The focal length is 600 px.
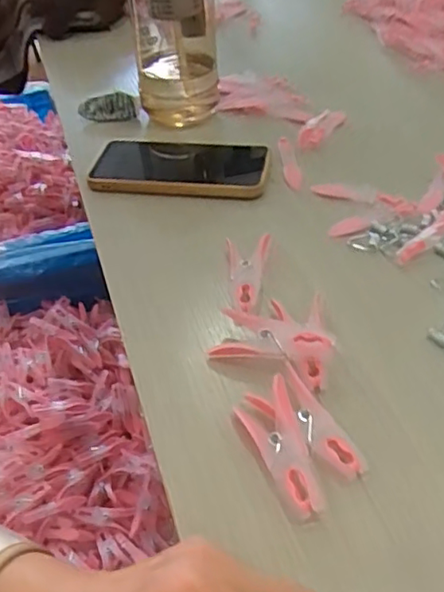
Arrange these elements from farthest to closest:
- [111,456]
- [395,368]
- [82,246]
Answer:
[82,246] > [111,456] > [395,368]

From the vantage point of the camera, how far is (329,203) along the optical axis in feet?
1.639

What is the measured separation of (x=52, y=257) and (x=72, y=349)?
7.67 inches

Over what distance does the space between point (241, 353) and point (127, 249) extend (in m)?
0.189

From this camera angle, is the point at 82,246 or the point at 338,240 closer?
the point at 338,240

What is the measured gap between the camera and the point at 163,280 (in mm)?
505

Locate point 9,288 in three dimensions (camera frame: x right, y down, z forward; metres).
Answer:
(-0.362, -0.011, 1.018)

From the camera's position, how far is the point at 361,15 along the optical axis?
0.806m

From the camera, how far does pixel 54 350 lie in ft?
3.020

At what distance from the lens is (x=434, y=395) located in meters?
0.360

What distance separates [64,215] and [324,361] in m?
0.912

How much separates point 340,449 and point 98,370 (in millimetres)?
640

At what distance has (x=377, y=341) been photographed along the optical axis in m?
0.388

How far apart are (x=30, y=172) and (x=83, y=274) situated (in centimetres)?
30.2

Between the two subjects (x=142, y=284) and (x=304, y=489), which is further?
(x=142, y=284)

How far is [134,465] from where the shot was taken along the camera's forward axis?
0.742 m

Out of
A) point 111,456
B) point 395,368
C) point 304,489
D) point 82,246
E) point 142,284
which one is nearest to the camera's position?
point 304,489

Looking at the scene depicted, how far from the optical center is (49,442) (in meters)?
0.787

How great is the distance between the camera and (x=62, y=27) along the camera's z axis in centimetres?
83.4

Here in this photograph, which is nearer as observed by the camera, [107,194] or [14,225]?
[107,194]

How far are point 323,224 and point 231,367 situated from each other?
0.527 feet

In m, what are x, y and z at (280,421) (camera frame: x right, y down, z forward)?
(0.032, 0.070, 0.325)

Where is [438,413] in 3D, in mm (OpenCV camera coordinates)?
(130, 71, 354)
